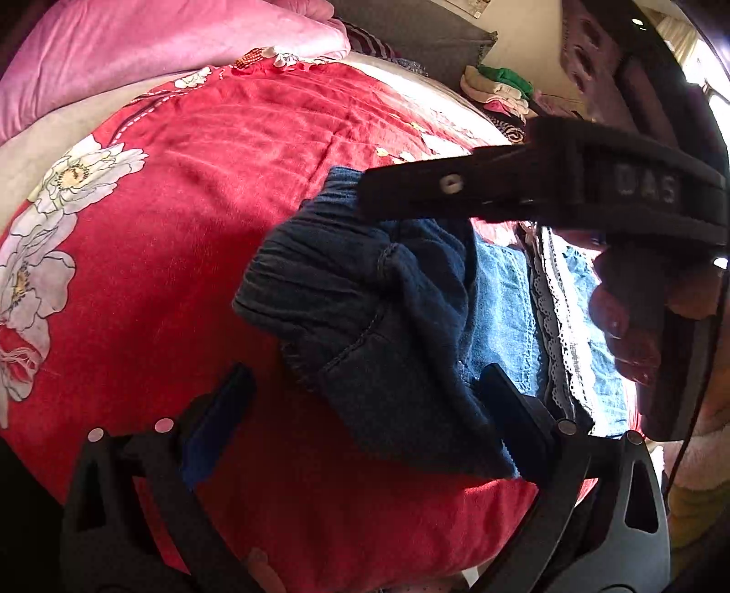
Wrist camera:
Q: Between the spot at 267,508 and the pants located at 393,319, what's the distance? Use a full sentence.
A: The distance from the spot at 267,508 to the pants located at 393,319 is 8.9 centimetres.
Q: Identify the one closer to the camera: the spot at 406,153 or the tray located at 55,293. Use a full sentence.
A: I'd need a view that shows the tray, and this one doesn't.
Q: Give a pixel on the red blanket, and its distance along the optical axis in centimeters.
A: 205,219, 13.2 centimetres
